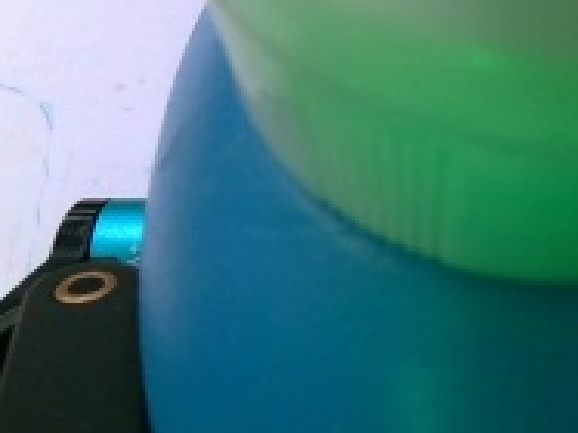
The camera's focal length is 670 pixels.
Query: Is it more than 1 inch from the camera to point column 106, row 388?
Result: yep
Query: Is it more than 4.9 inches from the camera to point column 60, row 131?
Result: yep
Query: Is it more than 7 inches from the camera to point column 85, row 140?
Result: yep
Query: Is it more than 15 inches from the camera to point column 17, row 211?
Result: nope
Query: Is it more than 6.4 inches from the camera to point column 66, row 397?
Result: nope
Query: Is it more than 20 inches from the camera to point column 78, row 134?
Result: nope
